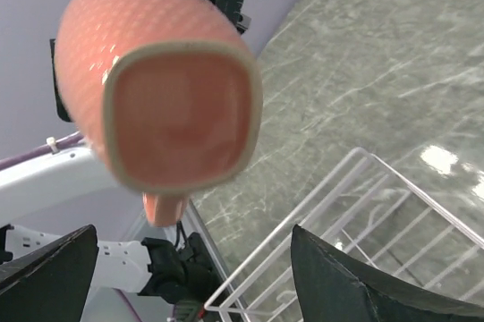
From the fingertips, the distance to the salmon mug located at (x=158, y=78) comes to 7 centimeters.
